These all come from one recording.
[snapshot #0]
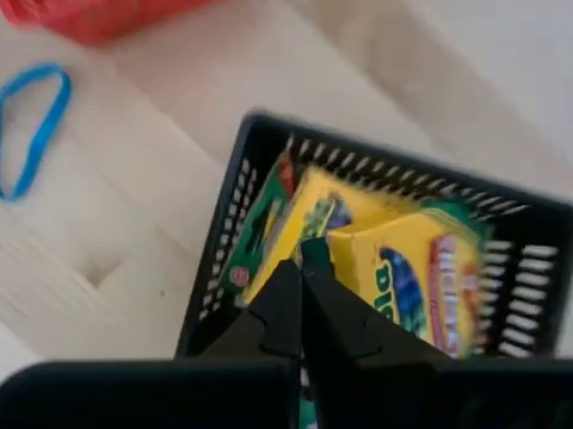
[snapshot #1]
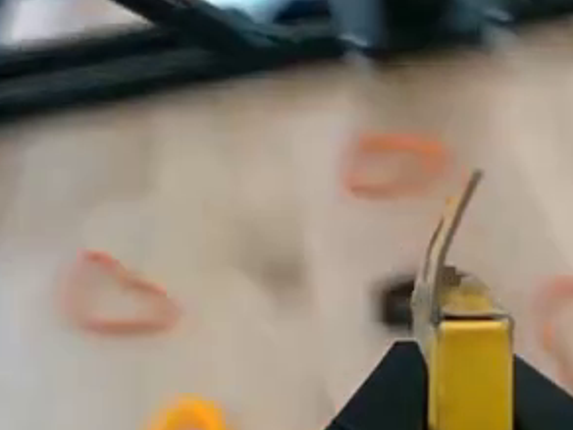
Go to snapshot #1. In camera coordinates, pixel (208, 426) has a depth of 30.9 centimeters.
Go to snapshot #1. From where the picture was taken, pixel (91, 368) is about 35.2 centimeters away.
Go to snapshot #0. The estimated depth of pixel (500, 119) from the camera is 22.8 centimeters.
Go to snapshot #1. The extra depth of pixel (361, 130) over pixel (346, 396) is 13.1 centimeters.
